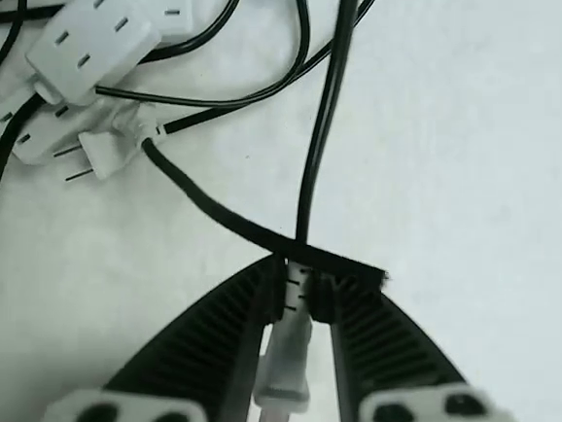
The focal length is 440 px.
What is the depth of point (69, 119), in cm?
20.4
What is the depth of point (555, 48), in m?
0.234
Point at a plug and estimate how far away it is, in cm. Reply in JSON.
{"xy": [95, 40], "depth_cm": 19.4}
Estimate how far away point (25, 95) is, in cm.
20.0
